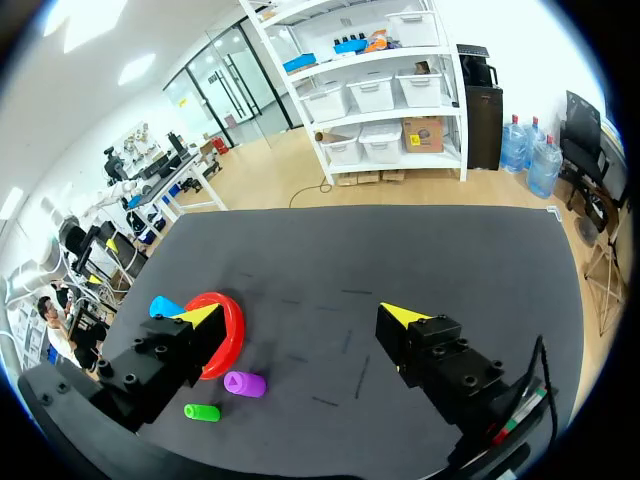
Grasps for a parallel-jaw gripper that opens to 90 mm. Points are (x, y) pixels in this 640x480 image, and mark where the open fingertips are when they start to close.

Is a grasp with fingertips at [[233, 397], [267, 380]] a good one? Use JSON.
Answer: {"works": true}

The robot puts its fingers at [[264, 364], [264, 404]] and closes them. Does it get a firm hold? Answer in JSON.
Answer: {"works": false, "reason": "slips"}

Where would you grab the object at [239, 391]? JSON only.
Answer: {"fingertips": [[245, 402], [249, 366]]}

